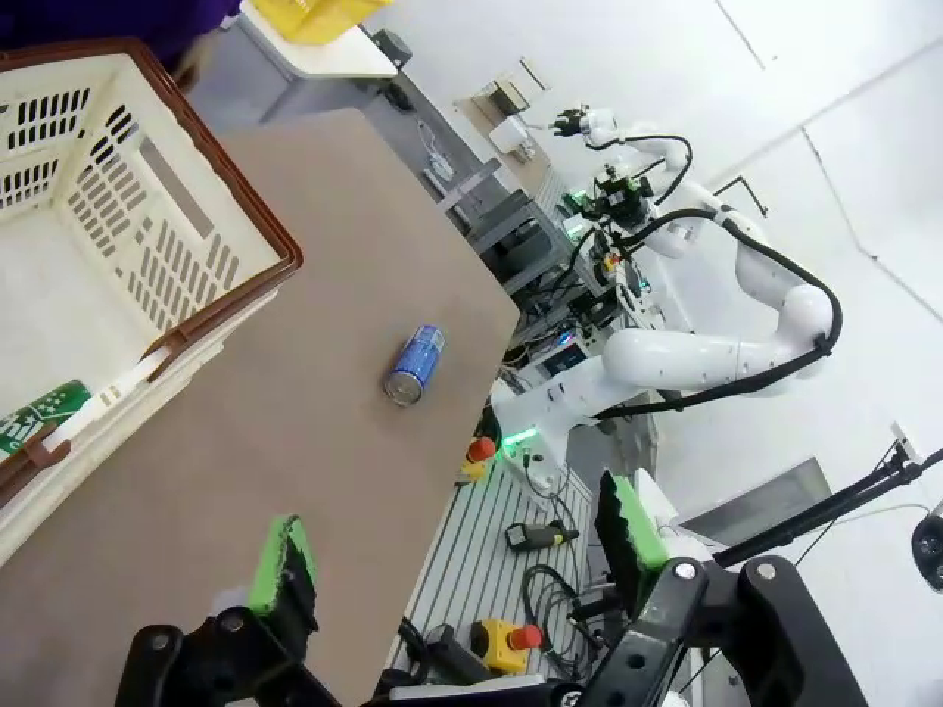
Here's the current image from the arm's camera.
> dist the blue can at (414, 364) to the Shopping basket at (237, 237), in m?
Approx. 0.361 meters.
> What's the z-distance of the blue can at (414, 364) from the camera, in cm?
Approx. 70.0 centimeters.
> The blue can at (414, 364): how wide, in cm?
Approx. 5.6 centimeters.
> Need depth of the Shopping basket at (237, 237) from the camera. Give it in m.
Approx. 0.367 meters.
